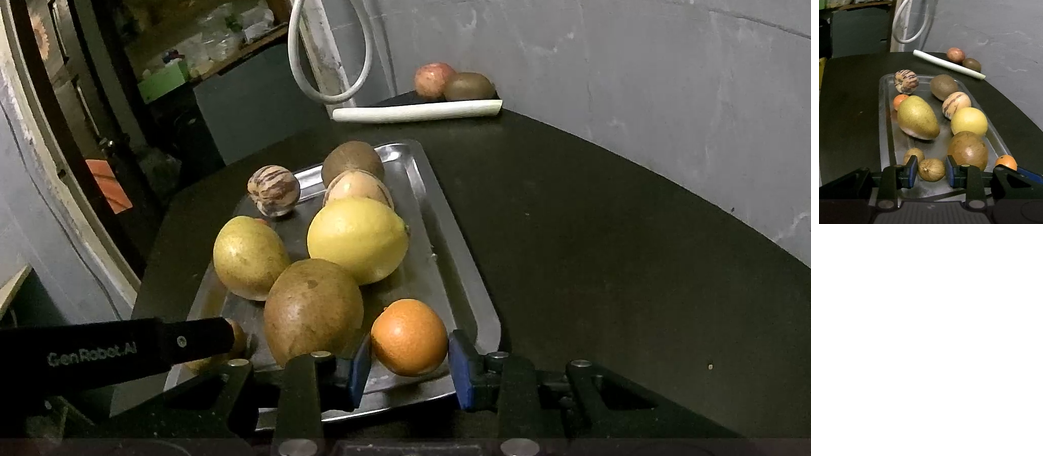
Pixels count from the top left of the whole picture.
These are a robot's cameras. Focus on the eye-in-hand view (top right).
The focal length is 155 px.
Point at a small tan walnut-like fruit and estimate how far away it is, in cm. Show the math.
Position in the image: (931, 169)
Opposite edges: (931, 158), (931, 182)
Size in the image = 182 − 158 = 24 px
Real size ≈ 2.3 cm
Distance from the camera = focal length × real size ÷ size in the image = 155 × 2.3 ÷ 24 = 14.9 cm
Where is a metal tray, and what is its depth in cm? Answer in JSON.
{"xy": [885, 111], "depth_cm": 25.0}
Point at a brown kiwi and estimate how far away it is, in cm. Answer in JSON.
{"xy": [972, 64], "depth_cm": 44.7}
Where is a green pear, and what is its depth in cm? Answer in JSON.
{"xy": [916, 120], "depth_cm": 19.6}
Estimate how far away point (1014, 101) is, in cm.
39.7
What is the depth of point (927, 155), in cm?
21.7
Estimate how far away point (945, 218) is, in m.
0.05
